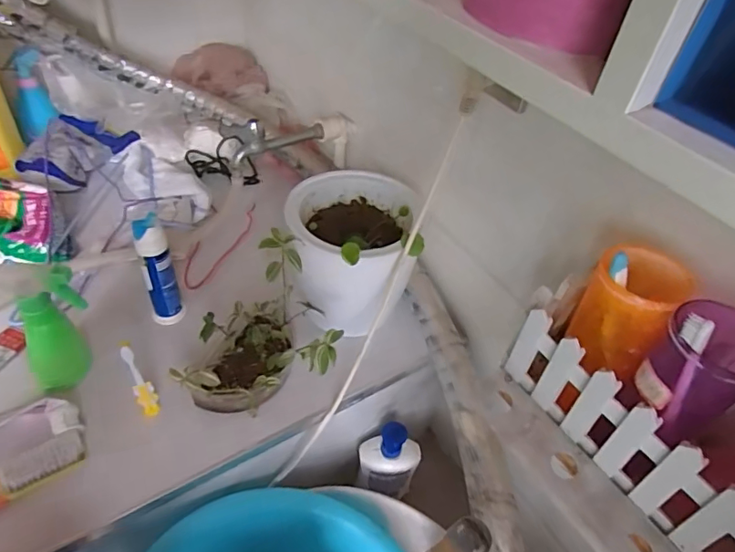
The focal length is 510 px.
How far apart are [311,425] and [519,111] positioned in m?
0.442

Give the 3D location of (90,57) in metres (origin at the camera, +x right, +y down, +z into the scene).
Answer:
(-0.494, -0.391, 0.897)

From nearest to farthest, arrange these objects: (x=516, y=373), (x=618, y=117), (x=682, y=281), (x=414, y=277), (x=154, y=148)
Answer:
(x=618, y=117), (x=682, y=281), (x=516, y=373), (x=414, y=277), (x=154, y=148)

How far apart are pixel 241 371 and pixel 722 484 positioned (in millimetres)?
491

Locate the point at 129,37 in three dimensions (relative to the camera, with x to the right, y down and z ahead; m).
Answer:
(-0.494, -0.493, 1.039)

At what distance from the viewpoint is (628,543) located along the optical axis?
0.410m

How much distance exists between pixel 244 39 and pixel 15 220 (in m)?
0.562

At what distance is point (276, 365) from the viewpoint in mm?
631

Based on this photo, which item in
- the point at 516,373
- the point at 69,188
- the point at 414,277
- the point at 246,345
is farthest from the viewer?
the point at 69,188

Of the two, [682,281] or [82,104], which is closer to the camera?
[682,281]

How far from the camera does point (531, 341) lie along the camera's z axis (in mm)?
469

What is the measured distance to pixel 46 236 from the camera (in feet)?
2.553

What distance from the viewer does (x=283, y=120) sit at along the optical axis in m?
1.021

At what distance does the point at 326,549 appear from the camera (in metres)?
0.660

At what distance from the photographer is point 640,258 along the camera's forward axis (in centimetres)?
41.6

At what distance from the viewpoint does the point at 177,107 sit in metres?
0.939

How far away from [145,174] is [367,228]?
48.4 centimetres

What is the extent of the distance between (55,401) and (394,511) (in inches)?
17.34

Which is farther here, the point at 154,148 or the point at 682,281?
the point at 154,148

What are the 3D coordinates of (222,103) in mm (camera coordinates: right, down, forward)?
(-285, -338, 988)

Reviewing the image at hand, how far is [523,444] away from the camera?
1.496 ft

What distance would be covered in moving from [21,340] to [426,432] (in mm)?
658

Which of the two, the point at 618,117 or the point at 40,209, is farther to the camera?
the point at 40,209
